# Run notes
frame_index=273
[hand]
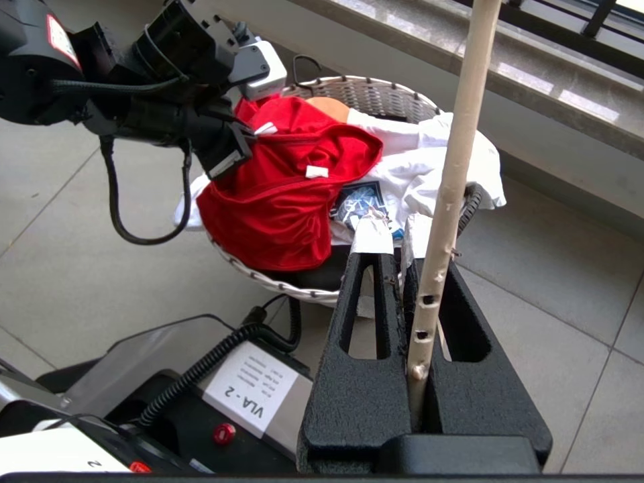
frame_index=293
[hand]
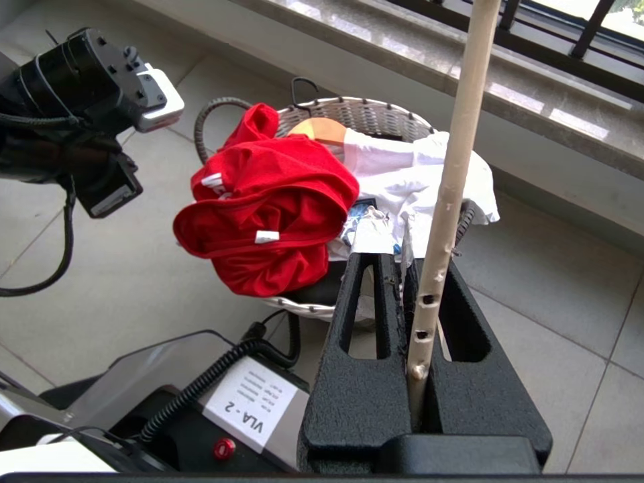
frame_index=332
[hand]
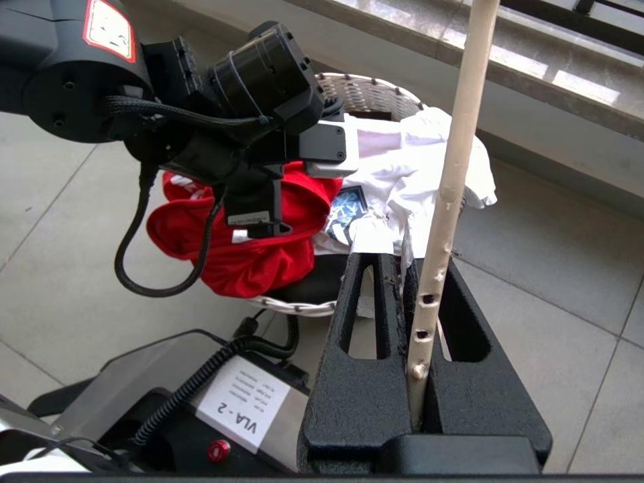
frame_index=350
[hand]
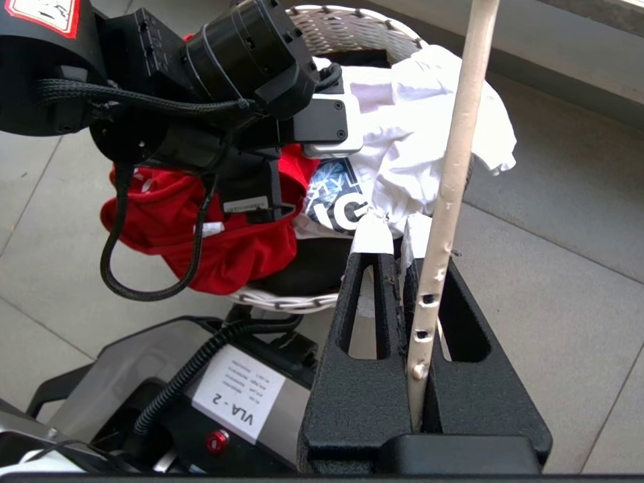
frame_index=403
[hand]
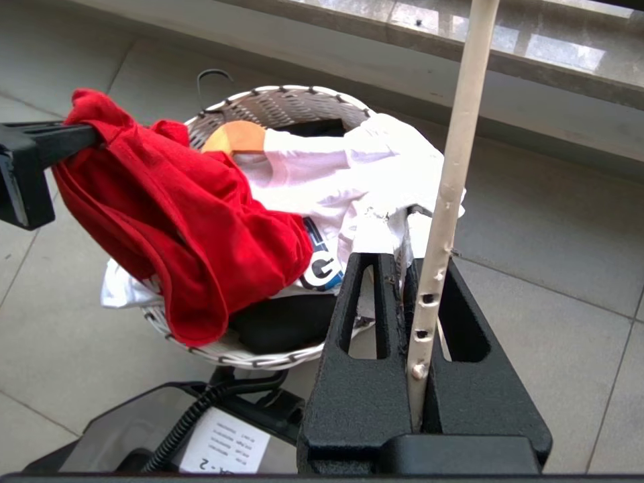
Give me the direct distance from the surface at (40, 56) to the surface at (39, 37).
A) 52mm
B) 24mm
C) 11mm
A
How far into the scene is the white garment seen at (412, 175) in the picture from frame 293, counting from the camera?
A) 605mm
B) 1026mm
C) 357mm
A
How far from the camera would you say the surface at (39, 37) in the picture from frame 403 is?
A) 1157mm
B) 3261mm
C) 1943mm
A
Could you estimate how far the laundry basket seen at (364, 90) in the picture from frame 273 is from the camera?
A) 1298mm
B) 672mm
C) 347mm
B
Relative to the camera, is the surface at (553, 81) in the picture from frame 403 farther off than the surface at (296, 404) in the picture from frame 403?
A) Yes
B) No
B
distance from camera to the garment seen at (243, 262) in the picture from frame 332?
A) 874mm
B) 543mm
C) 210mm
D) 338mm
B
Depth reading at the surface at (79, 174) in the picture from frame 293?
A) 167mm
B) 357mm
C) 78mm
B
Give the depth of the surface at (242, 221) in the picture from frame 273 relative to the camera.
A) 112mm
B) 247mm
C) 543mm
C
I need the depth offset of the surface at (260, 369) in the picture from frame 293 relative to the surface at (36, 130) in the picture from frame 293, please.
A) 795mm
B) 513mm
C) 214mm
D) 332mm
D
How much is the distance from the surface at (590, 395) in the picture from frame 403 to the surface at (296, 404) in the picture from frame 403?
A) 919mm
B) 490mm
B
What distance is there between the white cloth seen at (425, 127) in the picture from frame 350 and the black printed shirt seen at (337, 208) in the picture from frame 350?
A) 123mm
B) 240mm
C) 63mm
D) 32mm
A
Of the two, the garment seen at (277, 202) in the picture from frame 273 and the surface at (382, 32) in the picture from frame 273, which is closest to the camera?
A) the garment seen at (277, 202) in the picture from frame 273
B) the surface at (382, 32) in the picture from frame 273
A
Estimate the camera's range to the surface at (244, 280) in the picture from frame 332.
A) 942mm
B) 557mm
B
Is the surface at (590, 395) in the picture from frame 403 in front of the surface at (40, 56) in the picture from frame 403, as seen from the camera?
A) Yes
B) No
A
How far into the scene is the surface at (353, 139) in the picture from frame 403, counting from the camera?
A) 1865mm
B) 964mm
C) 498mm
C
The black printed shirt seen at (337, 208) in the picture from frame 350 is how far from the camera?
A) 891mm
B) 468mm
B
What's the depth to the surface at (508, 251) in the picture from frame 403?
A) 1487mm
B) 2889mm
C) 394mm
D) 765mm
D
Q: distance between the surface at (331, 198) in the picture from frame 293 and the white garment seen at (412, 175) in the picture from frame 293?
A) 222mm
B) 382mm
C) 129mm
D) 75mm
C
